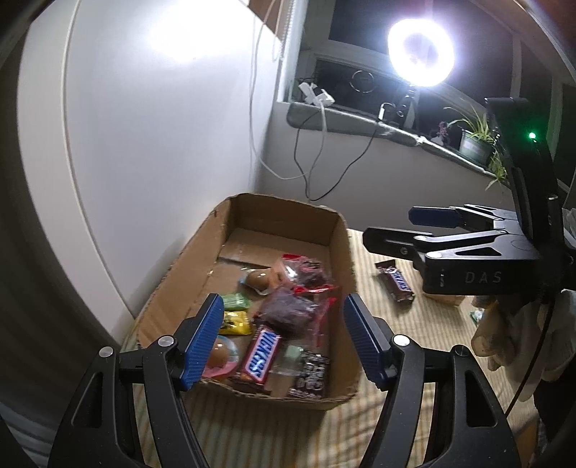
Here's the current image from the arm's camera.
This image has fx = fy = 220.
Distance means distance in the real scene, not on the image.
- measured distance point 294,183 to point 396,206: 14 inches
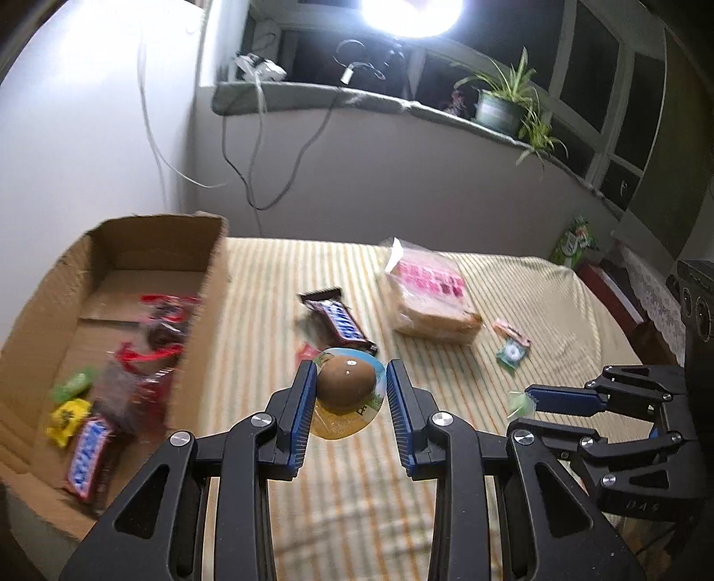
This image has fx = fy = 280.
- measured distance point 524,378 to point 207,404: 11 inches
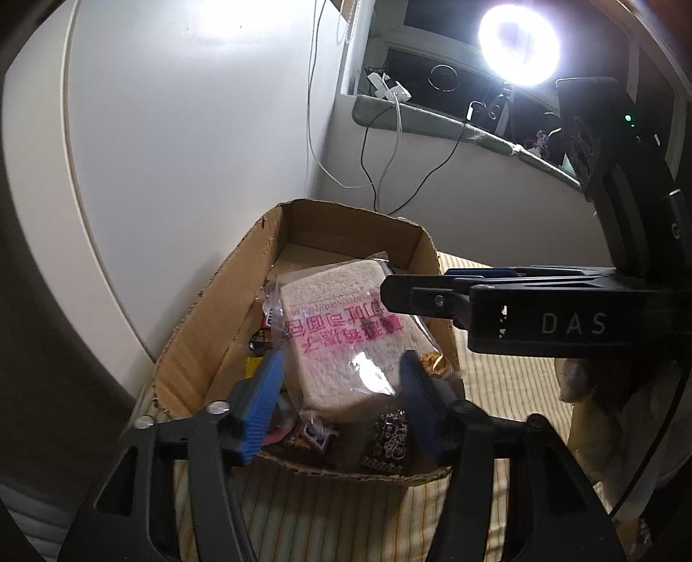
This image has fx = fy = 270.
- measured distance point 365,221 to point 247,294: 6 inches
